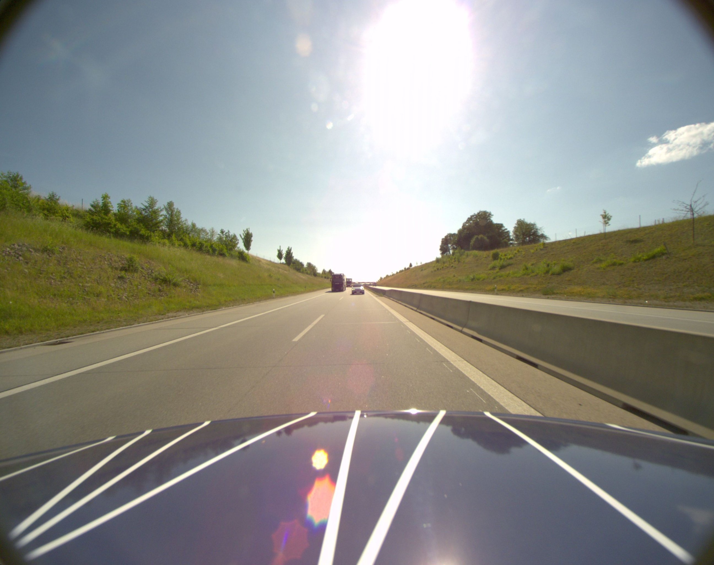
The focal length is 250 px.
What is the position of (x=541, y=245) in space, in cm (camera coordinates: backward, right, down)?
(-4420, 3236, -704)

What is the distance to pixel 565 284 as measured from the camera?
24636mm

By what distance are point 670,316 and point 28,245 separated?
108ft

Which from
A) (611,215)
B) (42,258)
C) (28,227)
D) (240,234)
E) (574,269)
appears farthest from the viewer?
(240,234)

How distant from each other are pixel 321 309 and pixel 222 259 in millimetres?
26203

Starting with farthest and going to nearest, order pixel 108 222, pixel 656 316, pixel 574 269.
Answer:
pixel 574 269 → pixel 108 222 → pixel 656 316

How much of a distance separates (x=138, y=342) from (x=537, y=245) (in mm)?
55046

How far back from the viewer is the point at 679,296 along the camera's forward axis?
14942 mm

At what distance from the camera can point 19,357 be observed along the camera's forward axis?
22.0ft

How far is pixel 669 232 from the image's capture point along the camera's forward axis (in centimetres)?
2446

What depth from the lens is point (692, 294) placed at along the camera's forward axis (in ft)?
48.1

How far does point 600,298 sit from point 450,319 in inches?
688

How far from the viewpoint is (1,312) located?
8.57 metres

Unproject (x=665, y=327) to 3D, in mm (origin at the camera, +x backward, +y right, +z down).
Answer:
(-8530, 10447, 1446)

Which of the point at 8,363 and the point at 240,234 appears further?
the point at 240,234

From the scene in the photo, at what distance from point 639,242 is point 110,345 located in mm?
41130

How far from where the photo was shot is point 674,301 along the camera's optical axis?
47.5 feet

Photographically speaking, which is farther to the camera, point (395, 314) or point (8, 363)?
point (395, 314)

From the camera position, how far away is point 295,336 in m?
8.08

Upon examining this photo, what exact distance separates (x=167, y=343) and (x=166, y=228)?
34887mm

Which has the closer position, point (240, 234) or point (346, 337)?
point (346, 337)

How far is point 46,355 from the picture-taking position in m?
6.94

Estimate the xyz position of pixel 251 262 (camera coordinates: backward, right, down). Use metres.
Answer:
(-49.97, -21.23, -4.48)
